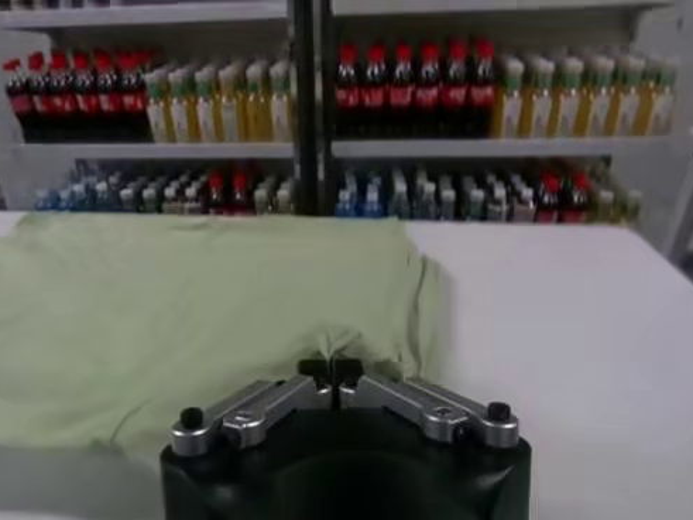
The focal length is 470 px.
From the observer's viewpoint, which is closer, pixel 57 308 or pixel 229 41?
pixel 57 308

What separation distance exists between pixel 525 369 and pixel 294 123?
98.6cm

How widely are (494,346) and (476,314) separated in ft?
0.16

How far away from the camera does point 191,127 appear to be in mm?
1344

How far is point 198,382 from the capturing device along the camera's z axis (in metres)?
0.36

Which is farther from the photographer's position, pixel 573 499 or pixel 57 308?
pixel 57 308

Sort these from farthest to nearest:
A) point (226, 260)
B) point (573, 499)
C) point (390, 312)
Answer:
1. point (226, 260)
2. point (390, 312)
3. point (573, 499)

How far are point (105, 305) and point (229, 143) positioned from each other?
963 mm

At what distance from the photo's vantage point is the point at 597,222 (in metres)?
1.36

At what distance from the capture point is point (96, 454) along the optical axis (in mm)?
305

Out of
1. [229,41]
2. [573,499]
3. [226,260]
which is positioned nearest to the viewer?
[573,499]

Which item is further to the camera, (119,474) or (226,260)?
(226,260)

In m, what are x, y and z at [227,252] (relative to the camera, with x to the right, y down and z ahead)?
(-0.145, -0.009, 0.563)

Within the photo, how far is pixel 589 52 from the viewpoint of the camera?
1.37 metres

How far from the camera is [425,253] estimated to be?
0.56 meters

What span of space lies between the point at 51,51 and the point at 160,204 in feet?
1.98

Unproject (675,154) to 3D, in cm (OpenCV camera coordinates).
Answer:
(84.1, -26.9, 124.8)

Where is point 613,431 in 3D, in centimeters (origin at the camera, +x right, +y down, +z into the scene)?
(18.2, 11.7, 32.8)

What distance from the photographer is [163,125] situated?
1.34m

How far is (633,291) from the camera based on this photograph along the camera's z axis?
1.580 feet

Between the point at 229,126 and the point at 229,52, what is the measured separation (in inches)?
13.21

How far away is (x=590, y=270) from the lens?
0.52m

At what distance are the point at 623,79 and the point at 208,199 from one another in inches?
46.50
